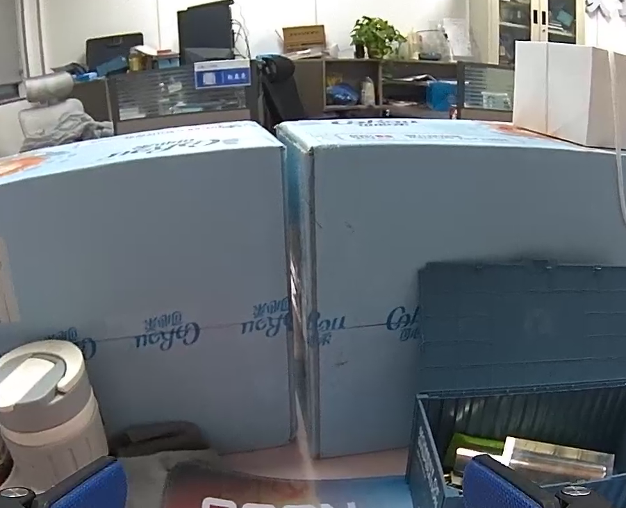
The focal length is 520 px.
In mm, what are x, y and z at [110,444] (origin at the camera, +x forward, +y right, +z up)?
(423, -186, -169)

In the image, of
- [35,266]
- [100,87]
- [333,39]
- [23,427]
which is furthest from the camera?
[333,39]

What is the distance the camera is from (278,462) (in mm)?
450

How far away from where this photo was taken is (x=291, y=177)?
394 millimetres

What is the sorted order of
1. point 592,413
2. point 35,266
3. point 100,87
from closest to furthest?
point 35,266
point 592,413
point 100,87

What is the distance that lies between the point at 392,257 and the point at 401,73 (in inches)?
144.73

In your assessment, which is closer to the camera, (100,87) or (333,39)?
(100,87)

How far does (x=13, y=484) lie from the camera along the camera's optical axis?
0.34m

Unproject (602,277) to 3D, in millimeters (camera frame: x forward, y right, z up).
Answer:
(396, 247, -12)

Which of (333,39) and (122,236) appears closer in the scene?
(122,236)

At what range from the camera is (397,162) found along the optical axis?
1.193ft

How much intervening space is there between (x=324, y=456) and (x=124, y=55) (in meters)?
4.00

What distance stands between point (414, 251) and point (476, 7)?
400.9cm

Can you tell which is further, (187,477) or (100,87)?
(100,87)

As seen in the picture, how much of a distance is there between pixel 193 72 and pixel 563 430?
2179 mm

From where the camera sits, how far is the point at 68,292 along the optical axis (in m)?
0.38

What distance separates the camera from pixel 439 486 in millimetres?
306

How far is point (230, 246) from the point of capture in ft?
1.28

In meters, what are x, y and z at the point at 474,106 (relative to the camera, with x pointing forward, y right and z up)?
(2.740, 0.895, 0.848)

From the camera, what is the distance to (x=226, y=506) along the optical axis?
1.260 feet

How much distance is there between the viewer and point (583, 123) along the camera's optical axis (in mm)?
403

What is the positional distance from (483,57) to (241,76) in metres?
2.29

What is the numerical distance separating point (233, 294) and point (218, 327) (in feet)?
0.10
